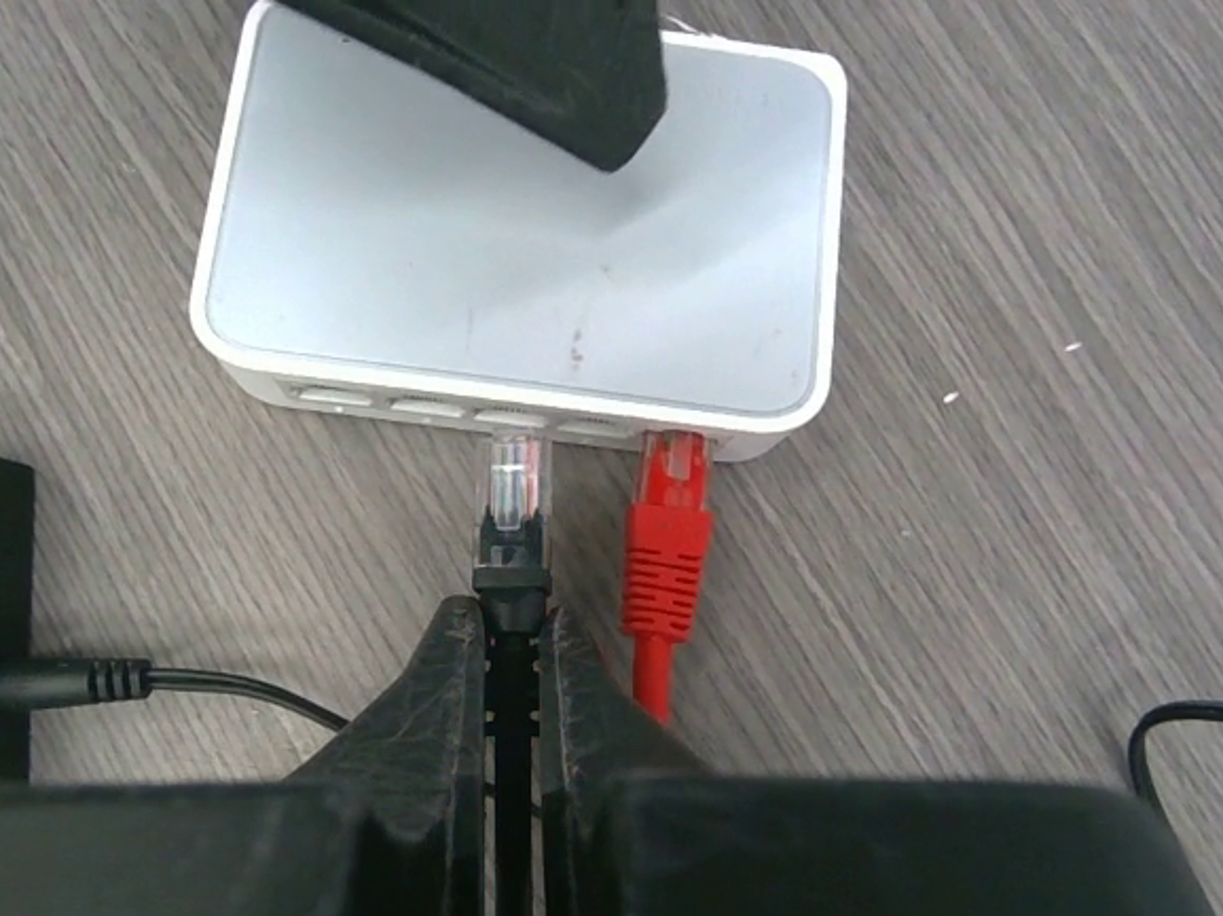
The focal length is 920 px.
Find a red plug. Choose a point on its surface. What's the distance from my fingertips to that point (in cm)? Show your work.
Where the fingertips would meet: at (518, 630), depth ≈ 14.9 cm
Red plug: at (669, 519), depth ≈ 14.6 cm
Ahead = object depth - fingertip depth = 14.6 - 14.9 = -0.3 cm
Right of the fingertips ≈ 2.4 cm
Down from the fingertips ≈ -1.8 cm
Distance = √(ahead² + right² + down²) = √((-0.3)² + 2.4² + (-1.8)²) = 3.0 cm
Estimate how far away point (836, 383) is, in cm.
17.3
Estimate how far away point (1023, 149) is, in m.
0.181
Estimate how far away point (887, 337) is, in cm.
17.5
